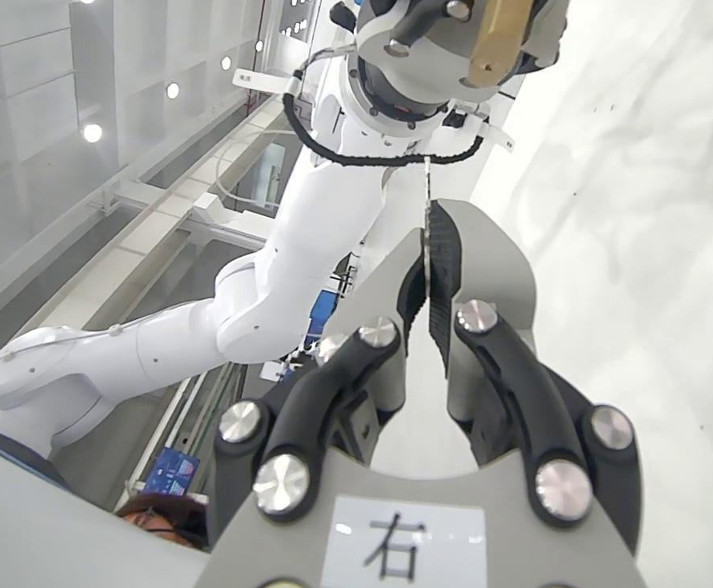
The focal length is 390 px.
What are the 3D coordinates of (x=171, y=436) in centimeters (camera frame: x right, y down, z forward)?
(-218.9, 167.8, 507.1)

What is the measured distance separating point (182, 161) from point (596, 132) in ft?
18.882

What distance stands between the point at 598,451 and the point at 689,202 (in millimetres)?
192

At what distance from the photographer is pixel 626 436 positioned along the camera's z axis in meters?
0.066

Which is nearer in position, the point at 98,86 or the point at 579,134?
the point at 579,134

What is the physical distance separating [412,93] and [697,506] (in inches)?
9.07

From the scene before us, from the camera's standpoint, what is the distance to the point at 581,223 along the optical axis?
27.6 cm

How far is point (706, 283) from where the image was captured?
6.39 inches

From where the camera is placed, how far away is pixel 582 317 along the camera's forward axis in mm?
254

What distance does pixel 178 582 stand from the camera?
1.259 ft

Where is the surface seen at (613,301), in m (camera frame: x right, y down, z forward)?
(0.161, 0.006, 0.227)

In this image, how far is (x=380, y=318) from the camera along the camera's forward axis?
0.301ft

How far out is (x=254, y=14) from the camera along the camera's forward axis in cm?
536.8

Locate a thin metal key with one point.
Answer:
(428,192)

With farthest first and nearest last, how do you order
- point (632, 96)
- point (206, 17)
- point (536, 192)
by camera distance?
1. point (206, 17)
2. point (536, 192)
3. point (632, 96)

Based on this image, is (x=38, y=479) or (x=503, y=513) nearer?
(x=503, y=513)

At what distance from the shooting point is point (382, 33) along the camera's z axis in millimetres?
144

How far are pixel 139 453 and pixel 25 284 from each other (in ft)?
7.408
